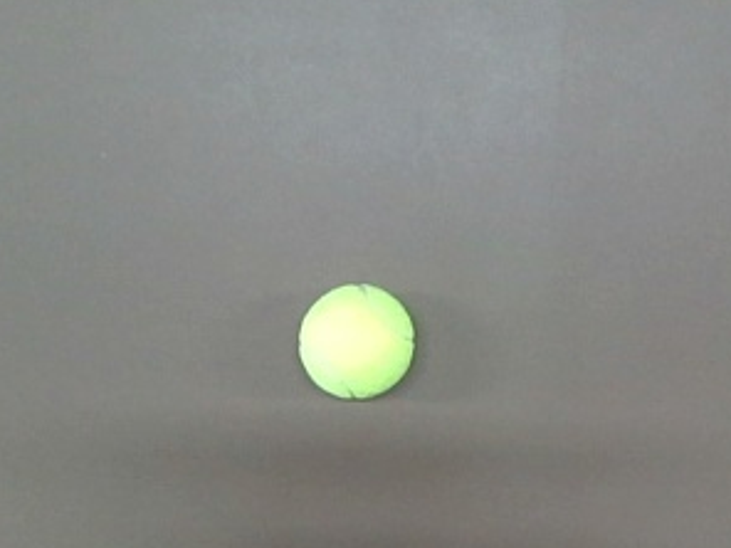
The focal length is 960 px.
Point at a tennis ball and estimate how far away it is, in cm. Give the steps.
Position in the image: (359, 339)
Opposite edges: (300, 341), (413, 341)
Apparent size = 413 − 300 = 113 px
Actual size ≈ 6.4 cm
Distance = focal length × actual size / apparent size = 960 × 6.4 / 113 = 54.4 cm
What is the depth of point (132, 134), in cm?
56.9
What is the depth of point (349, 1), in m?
0.563
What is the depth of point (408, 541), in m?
0.601
